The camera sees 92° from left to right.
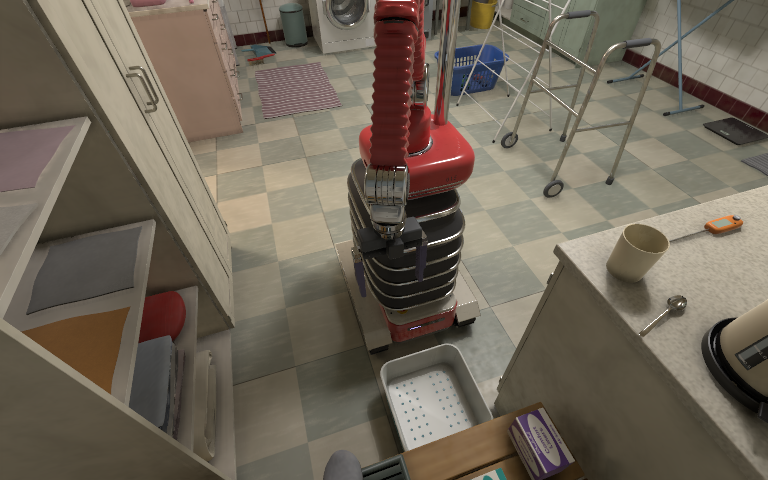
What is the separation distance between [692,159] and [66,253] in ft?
10.990

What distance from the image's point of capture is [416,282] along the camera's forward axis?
4.530 feet

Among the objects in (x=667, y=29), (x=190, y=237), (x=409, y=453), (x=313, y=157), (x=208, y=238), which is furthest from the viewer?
(x=667, y=29)

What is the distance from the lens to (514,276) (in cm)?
186.0

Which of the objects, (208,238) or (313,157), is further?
(313,157)

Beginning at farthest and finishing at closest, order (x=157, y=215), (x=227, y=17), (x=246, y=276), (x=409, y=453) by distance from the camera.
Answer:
(x=227, y=17) > (x=246, y=276) > (x=157, y=215) > (x=409, y=453)

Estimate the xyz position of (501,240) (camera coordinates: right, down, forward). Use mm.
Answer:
(643, 3, 2032)

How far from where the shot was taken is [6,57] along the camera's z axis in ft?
2.455

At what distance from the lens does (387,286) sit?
4.543 feet

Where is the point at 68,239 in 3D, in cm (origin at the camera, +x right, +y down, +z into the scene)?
(-88.4, -0.1, 104.1)

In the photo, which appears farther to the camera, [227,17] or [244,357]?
[227,17]

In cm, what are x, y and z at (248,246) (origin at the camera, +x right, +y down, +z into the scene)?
(-74.6, 3.6, 204.4)

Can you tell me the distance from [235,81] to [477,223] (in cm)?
233.9

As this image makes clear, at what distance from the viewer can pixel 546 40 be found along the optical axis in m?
2.091

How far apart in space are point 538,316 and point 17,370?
3.422 ft

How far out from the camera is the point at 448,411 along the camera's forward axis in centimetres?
138.6

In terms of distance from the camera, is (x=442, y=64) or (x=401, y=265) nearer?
(x=442, y=64)

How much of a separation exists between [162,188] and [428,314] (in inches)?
40.33

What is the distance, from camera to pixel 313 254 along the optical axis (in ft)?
6.538

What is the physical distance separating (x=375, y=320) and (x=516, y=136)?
5.815ft

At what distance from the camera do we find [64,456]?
736 millimetres

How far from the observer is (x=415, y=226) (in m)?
0.761

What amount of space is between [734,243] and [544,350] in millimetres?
483
